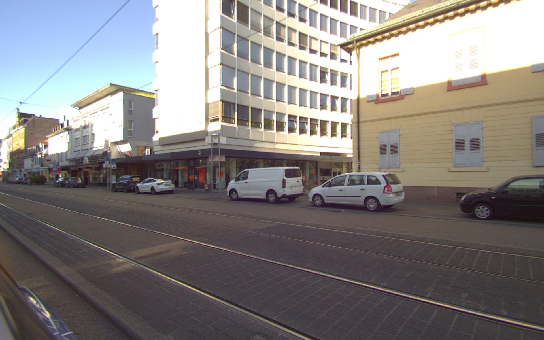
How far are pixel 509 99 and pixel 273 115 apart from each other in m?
20.6

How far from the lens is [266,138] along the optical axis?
29228 millimetres

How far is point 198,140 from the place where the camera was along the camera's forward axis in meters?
27.1

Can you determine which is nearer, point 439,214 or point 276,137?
point 439,214

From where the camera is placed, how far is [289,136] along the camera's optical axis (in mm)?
31537

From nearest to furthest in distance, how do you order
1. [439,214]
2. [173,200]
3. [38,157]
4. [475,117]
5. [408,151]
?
[439,214] < [475,117] < [408,151] < [173,200] < [38,157]

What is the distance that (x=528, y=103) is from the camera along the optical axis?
1169cm

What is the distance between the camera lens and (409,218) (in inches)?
397

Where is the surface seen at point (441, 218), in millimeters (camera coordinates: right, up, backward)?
(6149, -1711, -10000)

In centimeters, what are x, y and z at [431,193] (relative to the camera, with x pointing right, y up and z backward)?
(805, -116, -1395)

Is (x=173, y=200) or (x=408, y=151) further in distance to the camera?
(x=173, y=200)

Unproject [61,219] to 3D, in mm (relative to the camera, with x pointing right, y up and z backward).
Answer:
(-6853, -1623, -9365)

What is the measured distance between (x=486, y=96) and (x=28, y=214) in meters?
19.6

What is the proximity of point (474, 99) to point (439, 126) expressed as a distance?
174cm

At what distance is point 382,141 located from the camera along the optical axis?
15567 mm

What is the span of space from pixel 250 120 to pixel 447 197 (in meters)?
18.5

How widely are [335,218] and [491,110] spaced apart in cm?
874

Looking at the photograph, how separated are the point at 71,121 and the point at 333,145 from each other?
5119 cm

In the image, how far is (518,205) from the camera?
28.6 ft

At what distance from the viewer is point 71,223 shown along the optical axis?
27.7ft

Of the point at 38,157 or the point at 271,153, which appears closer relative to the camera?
the point at 271,153

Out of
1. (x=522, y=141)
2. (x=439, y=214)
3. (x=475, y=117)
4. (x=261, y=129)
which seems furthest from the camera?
(x=261, y=129)

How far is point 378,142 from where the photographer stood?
1572 centimetres
